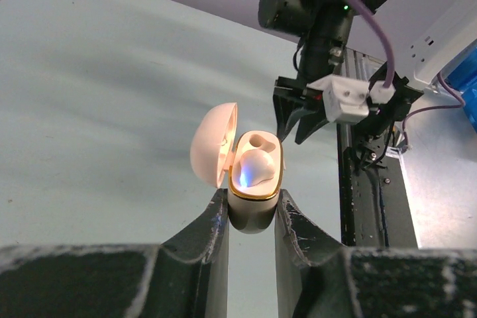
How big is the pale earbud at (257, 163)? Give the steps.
Actual size ~ 1.4 cm
Edge pixels: (257, 149), (257, 184)
Size in pixels = 184 - 149 = 35 px
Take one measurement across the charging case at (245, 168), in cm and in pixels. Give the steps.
Actual size ~ 5.1 cm
Edge pixels: (206, 114), (275, 209)
Size in pixels = sqrt((275 - 206)**2 + (209 - 114)**2) = 117 px
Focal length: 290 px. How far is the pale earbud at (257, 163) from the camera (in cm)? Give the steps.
Depth = focal length * actual size / size in pixels = 290 * 1.4 / 35 = 11.6 cm
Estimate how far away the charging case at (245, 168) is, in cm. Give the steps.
Depth = focal length * actual size / size in pixels = 290 * 5.1 / 117 = 12.6 cm
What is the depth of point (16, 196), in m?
0.357
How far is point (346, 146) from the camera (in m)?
0.579
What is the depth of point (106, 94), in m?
0.486
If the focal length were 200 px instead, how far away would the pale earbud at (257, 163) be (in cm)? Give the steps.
Depth = focal length * actual size / size in pixels = 200 * 1.4 / 35 = 8.0 cm
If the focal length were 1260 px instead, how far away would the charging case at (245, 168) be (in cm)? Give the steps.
Depth = focal length * actual size / size in pixels = 1260 * 5.1 / 117 = 54.9 cm
